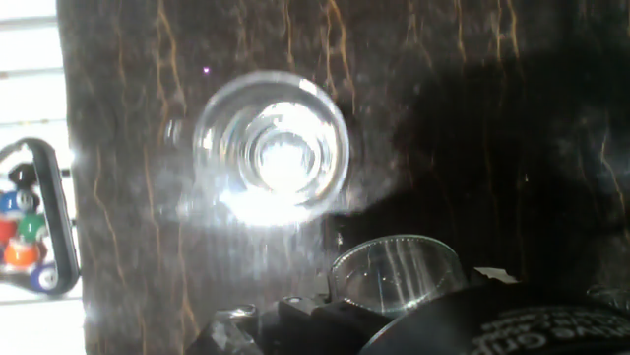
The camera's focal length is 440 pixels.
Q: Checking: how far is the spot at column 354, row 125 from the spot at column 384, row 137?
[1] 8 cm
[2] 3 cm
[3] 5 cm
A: 2
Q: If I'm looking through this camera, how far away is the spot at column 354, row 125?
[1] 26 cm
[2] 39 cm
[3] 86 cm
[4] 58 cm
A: 2
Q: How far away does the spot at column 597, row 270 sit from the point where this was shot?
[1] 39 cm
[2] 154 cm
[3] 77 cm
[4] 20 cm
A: 1
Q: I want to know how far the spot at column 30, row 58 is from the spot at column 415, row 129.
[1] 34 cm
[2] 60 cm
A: 1
